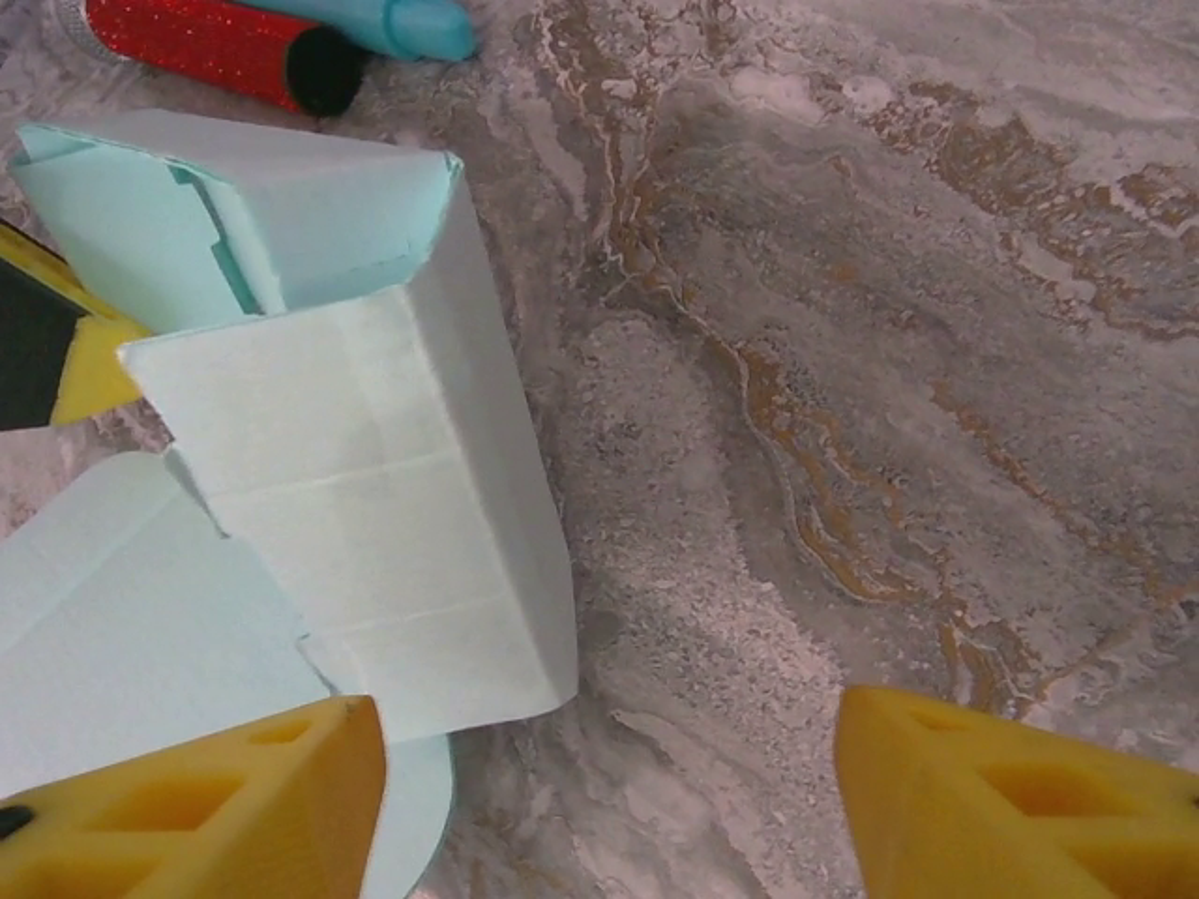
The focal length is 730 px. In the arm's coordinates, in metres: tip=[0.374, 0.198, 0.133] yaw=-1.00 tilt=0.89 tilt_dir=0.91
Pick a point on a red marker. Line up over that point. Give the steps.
Red marker: at (207, 49)
Where the gripper would land: (775, 732)
Offset right in the picture ≈ -0.233 m
Offset up in the picture ≈ 0.314 m
Picture right, in the arm's axes = (cos(yaw), sin(yaw)) = (cos(-1.00), sin(-1.00)) = (0.540, -0.841)
Picture up, in the arm's axes = (-sin(yaw), cos(yaw)) = (0.841, 0.540)
Move = offset right × picture right + offset up × picture up = -0.233 × (0.540, -0.841) + 0.314 × (0.841, 0.540) = (0.138, 0.366) m
Target = tip + move = (0.374, 0.198) + (0.138, 0.366) = (0.512, 0.564) m
Length of the move = √(0.138² + 0.366²) = 0.391 m
Lined up before the move (within 0.02 m)? 0.391 ≥ 0.02, so no
